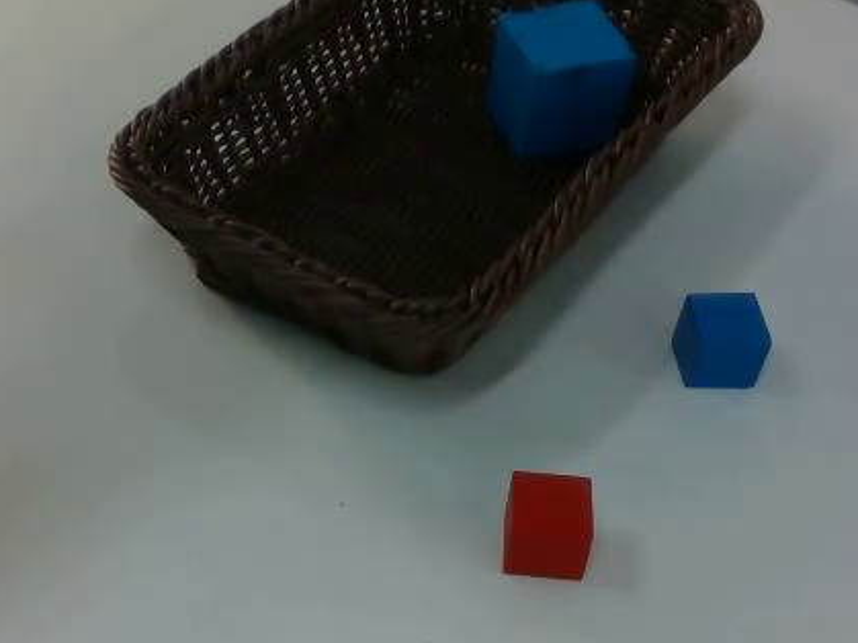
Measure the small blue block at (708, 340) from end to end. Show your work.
True size ≈ 4.1 cm
Endpoints: (672, 340), (770, 340)
Apparent size = 770 - 672 = 98 px
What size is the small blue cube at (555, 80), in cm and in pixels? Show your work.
True size ≈ 7.3 cm
Endpoints: (488, 92), (636, 67)
Apparent size = √((636 - 488)² + (92 - 67)²) = 150 px
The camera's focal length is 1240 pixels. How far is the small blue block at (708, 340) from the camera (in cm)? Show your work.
Distance from the camera = focal length · true size / apparent size = 1240 · 4.1 / 98 = 51.9 cm
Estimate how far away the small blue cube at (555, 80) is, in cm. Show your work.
Distance from the camera = focal length · true size / apparent size = 1240 · 7.3 / 150 = 60.3 cm
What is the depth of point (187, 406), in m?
0.53
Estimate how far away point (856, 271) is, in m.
0.58
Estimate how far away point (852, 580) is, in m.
0.47
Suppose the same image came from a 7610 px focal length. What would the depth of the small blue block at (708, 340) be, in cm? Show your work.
Distance from the camera = focal length · true size / apparent size = 7610 · 4.1 / 98 = 318.4 cm
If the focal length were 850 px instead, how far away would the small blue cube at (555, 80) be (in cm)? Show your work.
Distance from the camera = focal length · true size / apparent size = 850 · 7.3 / 150 = 41.4 cm
